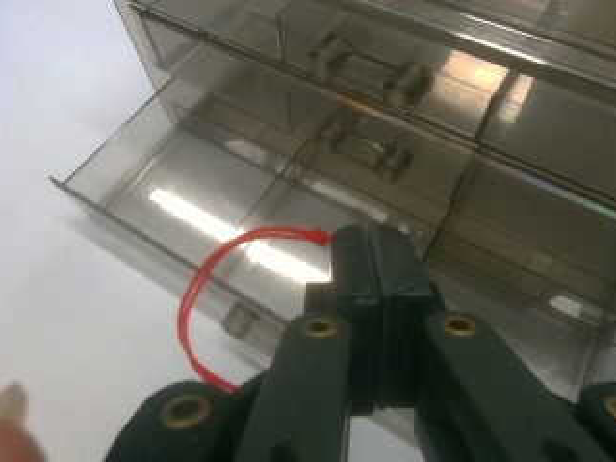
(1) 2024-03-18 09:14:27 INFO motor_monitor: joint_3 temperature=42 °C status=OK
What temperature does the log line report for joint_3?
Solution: 42 °C
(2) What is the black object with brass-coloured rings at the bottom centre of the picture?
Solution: A robot gripper
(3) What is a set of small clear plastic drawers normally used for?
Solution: Storing and organising small items
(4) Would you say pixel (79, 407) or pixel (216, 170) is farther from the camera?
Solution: pixel (216, 170)
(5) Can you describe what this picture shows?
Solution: A black gripper holds a loop of red cord over an open, see-through plastic drawer unit on a white surface.
